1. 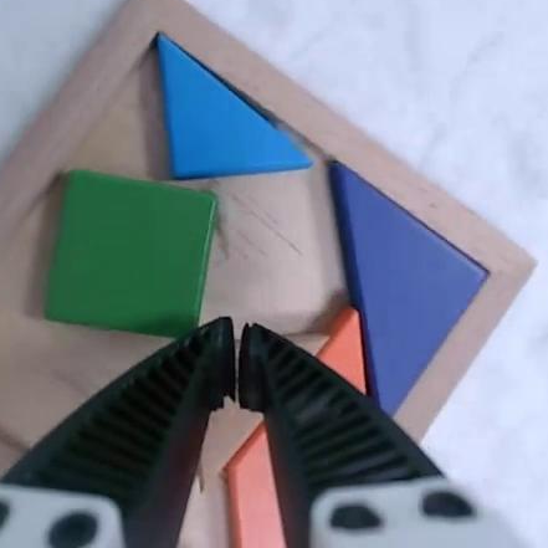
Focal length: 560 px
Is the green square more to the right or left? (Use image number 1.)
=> left
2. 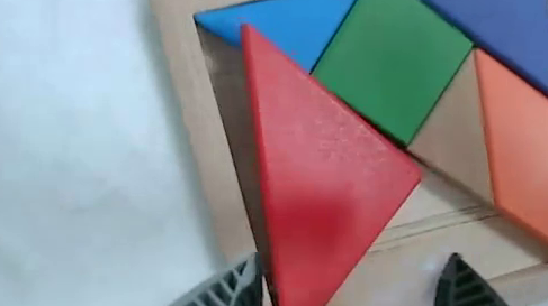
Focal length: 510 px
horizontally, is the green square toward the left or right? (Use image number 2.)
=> right
